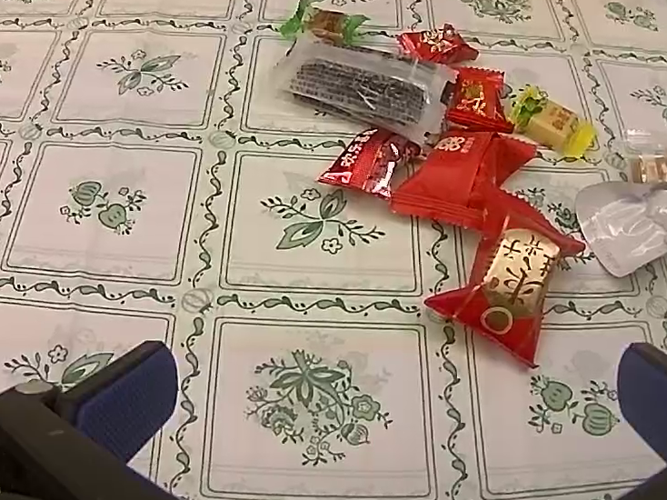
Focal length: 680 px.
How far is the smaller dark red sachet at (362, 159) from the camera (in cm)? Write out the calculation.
Actual size ≈ 3.1 cm
Edges: (344, 146), (395, 185)
Size in pixels = √((395 - 344)² + (185 - 146)²) = 64 px
Depth = focal length × actual size / size in pixels = 680 × 3.1 / 64 = 32.9 cm
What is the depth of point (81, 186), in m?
0.295
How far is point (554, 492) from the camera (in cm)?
23.6
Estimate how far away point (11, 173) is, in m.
0.294
